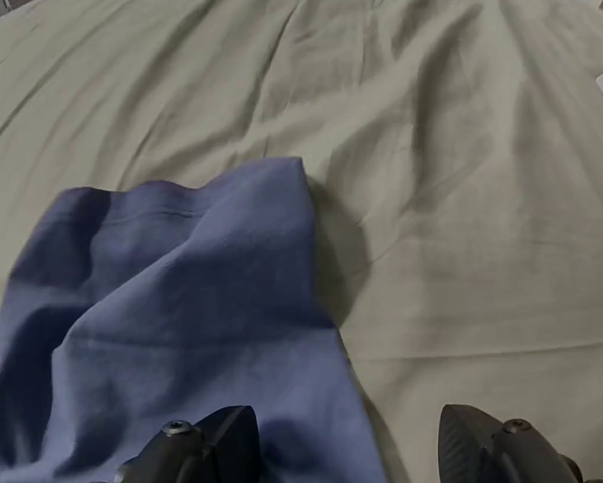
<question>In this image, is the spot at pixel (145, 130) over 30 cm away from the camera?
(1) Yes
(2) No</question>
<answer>(2) No</answer>
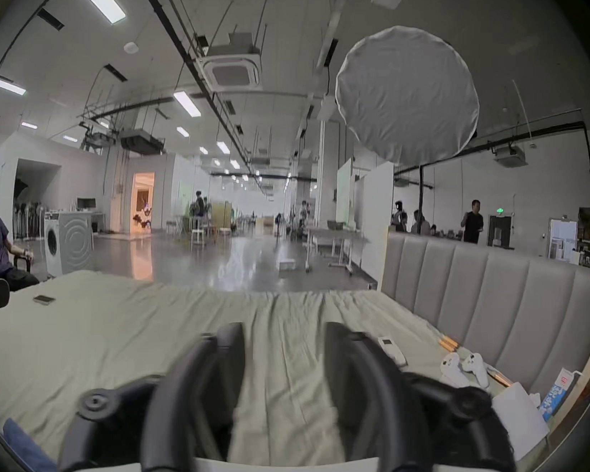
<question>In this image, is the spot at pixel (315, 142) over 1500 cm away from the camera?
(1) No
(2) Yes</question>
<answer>(1) No</answer>
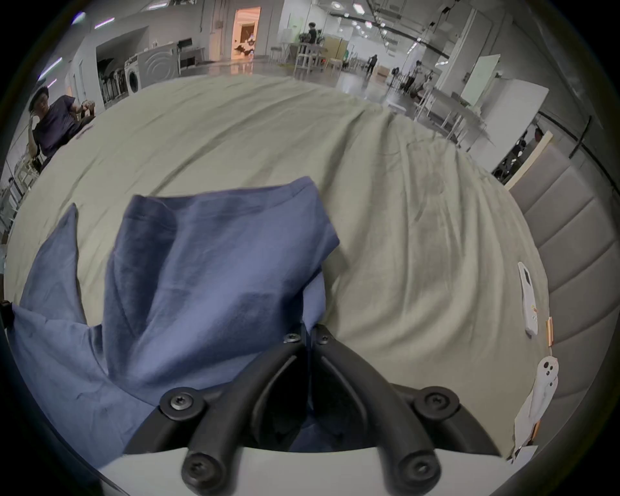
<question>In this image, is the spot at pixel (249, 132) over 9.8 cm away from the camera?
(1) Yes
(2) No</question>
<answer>(1) Yes</answer>
